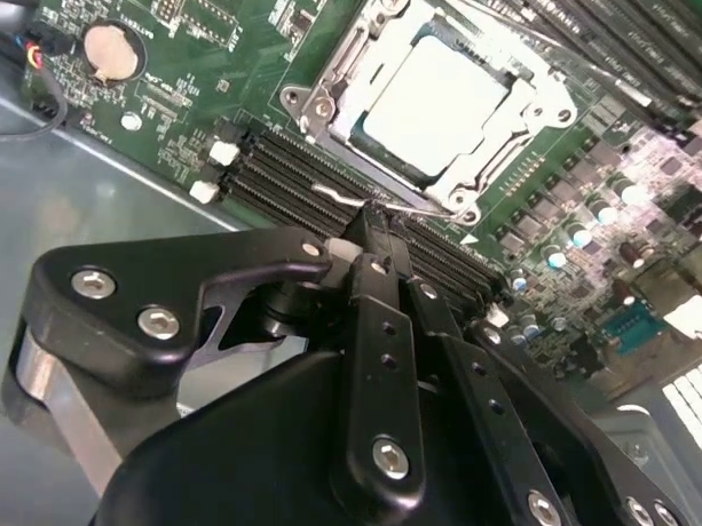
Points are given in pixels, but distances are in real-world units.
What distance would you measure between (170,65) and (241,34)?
0.104ft

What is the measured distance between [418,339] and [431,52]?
11.0 cm

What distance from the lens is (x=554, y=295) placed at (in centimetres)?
23.2

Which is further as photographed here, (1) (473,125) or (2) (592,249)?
(2) (592,249)

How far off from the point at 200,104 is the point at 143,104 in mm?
24

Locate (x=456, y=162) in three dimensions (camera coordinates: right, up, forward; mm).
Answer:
(43, 41, 187)

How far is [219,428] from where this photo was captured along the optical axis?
0.205 ft

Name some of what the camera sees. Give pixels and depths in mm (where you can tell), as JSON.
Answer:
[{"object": "thin wire locking lever", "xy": [336, 196]}, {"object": "coin battery", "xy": [111, 50], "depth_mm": 168}, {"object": "cpu cover", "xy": [324, 103], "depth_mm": 177}]

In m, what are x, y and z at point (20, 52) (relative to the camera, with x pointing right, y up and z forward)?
(-0.140, 0.089, 0.187)

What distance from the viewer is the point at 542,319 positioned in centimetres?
24.1

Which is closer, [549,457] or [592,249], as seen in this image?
[549,457]

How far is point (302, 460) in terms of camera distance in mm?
64

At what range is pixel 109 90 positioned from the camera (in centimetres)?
18.2

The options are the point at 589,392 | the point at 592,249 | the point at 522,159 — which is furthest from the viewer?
the point at 589,392

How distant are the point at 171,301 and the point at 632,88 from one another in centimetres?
18.4

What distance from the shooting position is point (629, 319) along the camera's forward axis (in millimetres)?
233

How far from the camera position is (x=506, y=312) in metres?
0.221

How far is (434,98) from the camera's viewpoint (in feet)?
0.563
